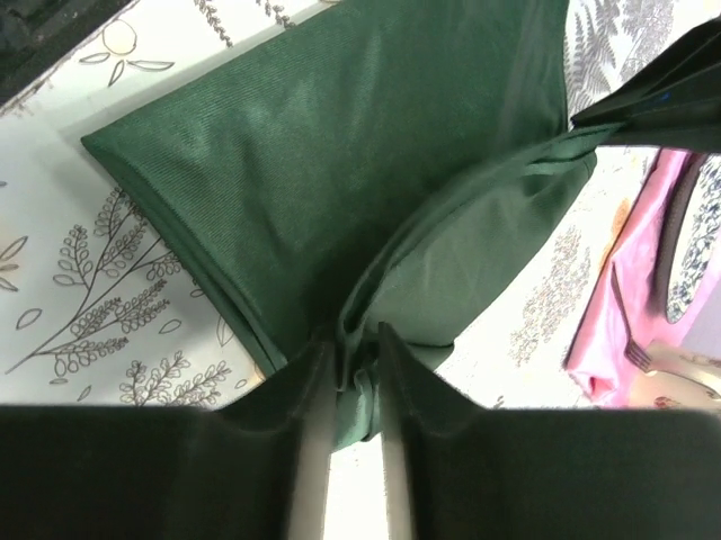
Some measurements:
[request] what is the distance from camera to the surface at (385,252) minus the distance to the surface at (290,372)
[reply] Close to 7.4 cm.
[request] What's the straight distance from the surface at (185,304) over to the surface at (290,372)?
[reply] Close to 6.0 cm.
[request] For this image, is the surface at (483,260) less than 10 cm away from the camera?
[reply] no
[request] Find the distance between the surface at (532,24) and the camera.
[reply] Somewhere near 22.8 cm.
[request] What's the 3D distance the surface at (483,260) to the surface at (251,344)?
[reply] Approximately 12.9 cm.
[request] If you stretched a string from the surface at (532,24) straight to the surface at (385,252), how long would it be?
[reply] ~15.6 cm
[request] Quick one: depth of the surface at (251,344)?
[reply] It's roughly 15.7 cm from the lens.
